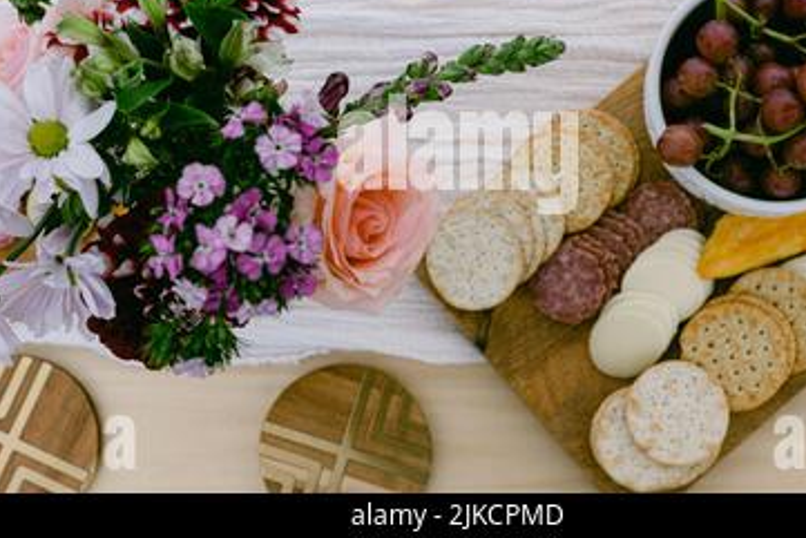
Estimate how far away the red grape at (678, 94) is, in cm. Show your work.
Opposite edges: (664, 81), (686, 108)
Actual size ≈ 2.4 cm
Apparent size = √((686 − 664)² + (108 − 81)²) = 35 px
Focal length ≈ 1100 px
Distance = focal length × actual size ÷ apparent size = 1100 × 2.4 ÷ 35 = 75.4 cm
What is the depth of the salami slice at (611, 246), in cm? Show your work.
Opposite edges: (588, 232), (636, 232)
Actual size ≈ 3.6 cm
Apparent size = 636 − 588 = 48 px
Distance = focal length × actual size ÷ apparent size = 1100 × 3.6 ÷ 48 = 82.5 cm
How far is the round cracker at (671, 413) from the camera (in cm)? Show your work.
Opposite edges: (677, 360), (677, 466)
Actual size ≈ 7.9 cm
Apparent size = 466 − 360 = 106 px
Distance = focal length × actual size ÷ apparent size = 1100 × 7.9 ÷ 106 = 82.0 cm
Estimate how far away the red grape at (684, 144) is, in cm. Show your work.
Opposite edges: (656, 143), (705, 143)
Actual size ≈ 3.2 cm
Apparent size = 705 − 656 = 49 px
Distance = focal length × actual size ÷ apparent size = 1100 × 3.2 ÷ 49 = 71.8 cm
